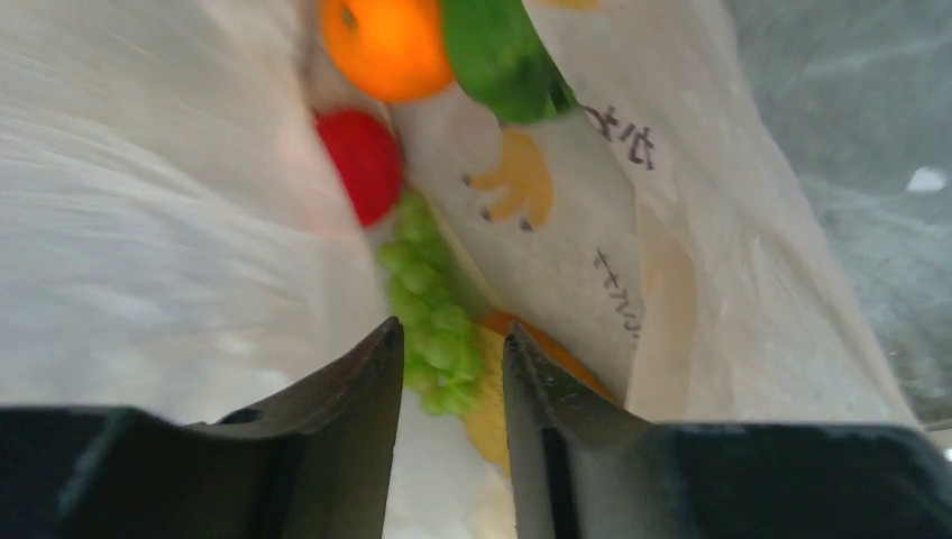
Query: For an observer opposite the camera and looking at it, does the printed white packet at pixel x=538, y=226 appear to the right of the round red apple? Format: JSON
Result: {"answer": "no"}
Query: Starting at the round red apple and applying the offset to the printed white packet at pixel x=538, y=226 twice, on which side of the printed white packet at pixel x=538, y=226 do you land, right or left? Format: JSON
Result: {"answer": "right"}
